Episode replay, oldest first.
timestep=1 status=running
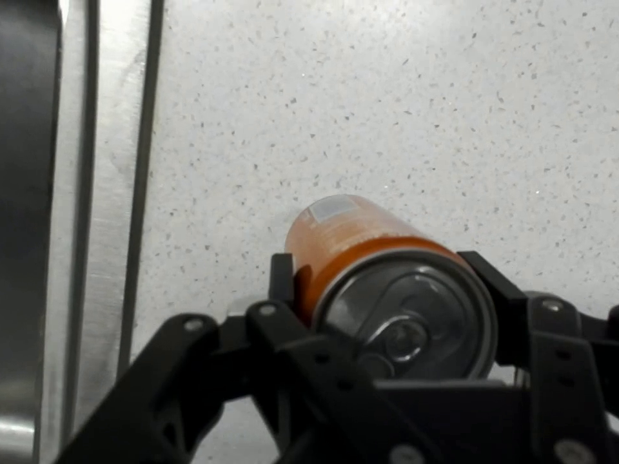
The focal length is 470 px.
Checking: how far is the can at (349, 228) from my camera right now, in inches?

It's 6.1 inches away.

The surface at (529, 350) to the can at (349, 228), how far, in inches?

Approximately 2.7 inches.

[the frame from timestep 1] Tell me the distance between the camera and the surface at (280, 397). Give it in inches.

I'd estimate 4.2 inches.

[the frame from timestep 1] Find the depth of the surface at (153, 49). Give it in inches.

Roughly 9.6 inches from the viewpoint.

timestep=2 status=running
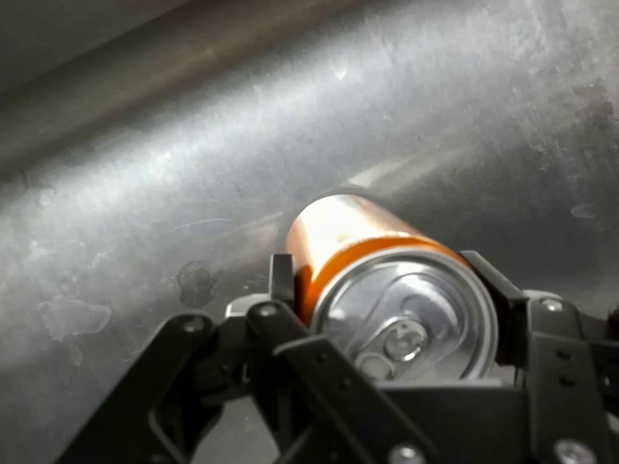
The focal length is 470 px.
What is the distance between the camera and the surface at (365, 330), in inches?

5.3 inches from the camera.

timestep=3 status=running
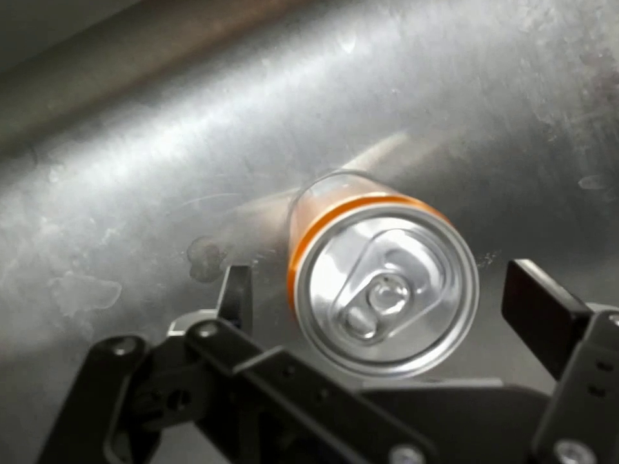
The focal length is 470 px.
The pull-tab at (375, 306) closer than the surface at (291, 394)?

no

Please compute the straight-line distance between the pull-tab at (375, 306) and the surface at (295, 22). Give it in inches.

Somewhere around 5.6 inches.

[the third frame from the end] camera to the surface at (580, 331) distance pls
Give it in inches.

The depth is 4.7 inches.

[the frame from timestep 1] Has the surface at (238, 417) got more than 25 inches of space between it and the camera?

no

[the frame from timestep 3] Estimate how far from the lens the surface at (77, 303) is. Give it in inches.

Approximately 9.3 inches.

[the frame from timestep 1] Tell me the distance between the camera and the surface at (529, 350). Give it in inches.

Depth: 4.0 inches.

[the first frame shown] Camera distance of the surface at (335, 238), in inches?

Somewhere near 6.0 inches.

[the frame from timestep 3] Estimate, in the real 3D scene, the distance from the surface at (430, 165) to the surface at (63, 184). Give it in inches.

Looks like 7.1 inches.

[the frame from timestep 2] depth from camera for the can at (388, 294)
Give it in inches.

Close to 5.2 inches.

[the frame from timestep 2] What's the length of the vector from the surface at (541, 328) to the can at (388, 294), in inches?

They're about 1.5 inches apart.

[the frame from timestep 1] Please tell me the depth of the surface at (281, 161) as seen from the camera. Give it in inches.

Somewhere near 10.4 inches.

